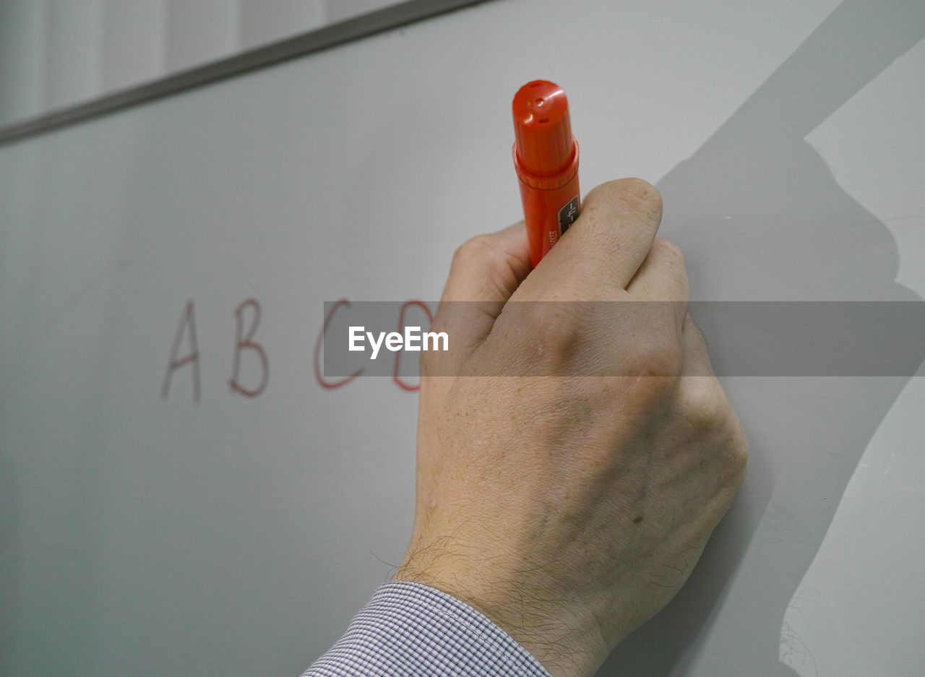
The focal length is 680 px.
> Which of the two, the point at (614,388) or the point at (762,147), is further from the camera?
the point at (762,147)
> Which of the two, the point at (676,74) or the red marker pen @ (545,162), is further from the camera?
the point at (676,74)
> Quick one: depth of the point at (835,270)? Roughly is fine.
23 cm
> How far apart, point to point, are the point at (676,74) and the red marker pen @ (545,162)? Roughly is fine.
10 cm
